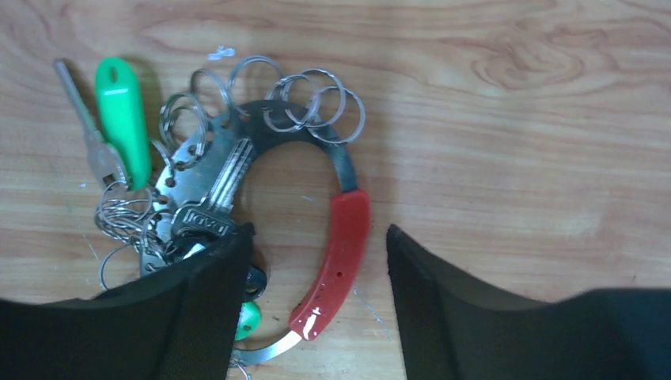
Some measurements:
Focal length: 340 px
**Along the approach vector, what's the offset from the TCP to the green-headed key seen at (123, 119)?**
Approximately 0.017 m

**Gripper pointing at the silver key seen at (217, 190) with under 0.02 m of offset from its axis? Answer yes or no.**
No

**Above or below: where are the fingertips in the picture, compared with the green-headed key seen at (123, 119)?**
Below

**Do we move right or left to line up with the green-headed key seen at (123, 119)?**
Left

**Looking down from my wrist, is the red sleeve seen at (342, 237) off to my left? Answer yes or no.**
No

